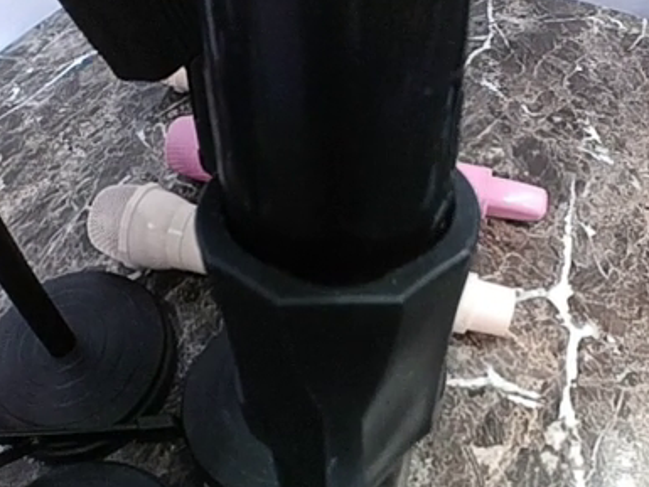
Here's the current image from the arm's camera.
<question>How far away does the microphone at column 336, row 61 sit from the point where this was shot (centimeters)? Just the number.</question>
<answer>5.6</answer>
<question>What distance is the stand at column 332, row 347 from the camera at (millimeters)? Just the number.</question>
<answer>75</answer>
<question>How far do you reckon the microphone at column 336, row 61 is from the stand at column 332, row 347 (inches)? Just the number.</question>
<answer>1.5</answer>
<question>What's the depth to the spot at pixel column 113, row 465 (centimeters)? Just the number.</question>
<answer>23.4</answer>
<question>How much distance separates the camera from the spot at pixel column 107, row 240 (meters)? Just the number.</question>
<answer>0.302</answer>
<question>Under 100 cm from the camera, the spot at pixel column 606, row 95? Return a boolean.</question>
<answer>True</answer>
